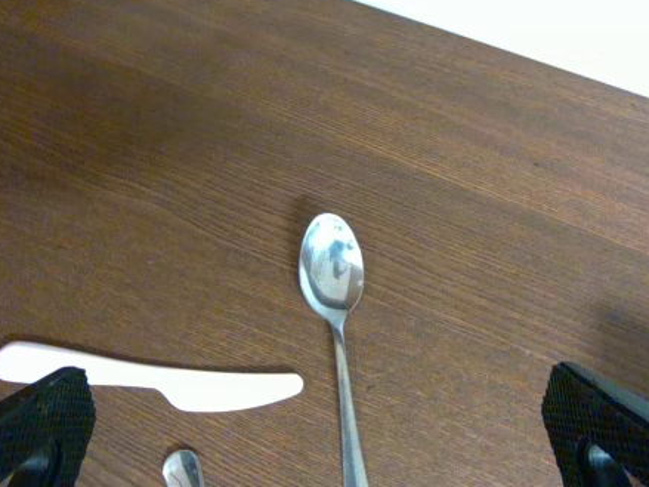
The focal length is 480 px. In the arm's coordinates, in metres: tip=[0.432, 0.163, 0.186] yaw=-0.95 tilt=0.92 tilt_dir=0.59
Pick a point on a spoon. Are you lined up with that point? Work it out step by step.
Spoon: at (331, 262)
Where the gripper would land, going straight down: (301, 437)
Error right in the image: about 0.015 m
Error up in the image: about 0.099 m
Image right, in the arm's axes = (cos(yaw), sin(yaw)) = (cos(-0.95), sin(-0.95)) = (0.582, -0.813)
Image up, in the arm's axes = (-sin(yaw), cos(yaw)) = (0.813, 0.582)
Move = error right * image right + error up * image up = 0.015 * (0.582, -0.813) + 0.099 * (0.813, 0.582) = (0.089, 0.045) m
Target = tip + move = (0.432, 0.163) + (0.089, 0.045) = (0.521, 0.208) m
Distance to move = sqrt(0.089^2 + 0.045^2) = 0.100 m
Lined up (within 0.02 m)? 0.100 >= 0.02, so no
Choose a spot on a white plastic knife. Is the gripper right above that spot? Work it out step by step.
White plastic knife: at (200, 391)
Where the gripper would land, going straight down: (301, 437)
Error right in the image: about -0.059 m
Error up in the image: about 0.024 m
Image right, in the arm's axes = (cos(yaw), sin(yaw)) = (cos(-0.95), sin(-0.95)) = (0.582, -0.813)
Image up, in the arm's axes = (-sin(yaw), cos(yaw)) = (0.813, 0.582)
Move = error right * image right + error up * image up = -0.059 * (0.582, -0.813) + 0.024 * (0.813, 0.582) = (-0.015, 0.062) m
Target = tip + move = (0.432, 0.163) + (-0.015, 0.062) = (0.417, 0.225) m
Distance to move = sqrt((-0.015)^2 + 0.062^2) = 0.064 m
Lined up (within 0.02 m)? 0.064 >= 0.02, so no
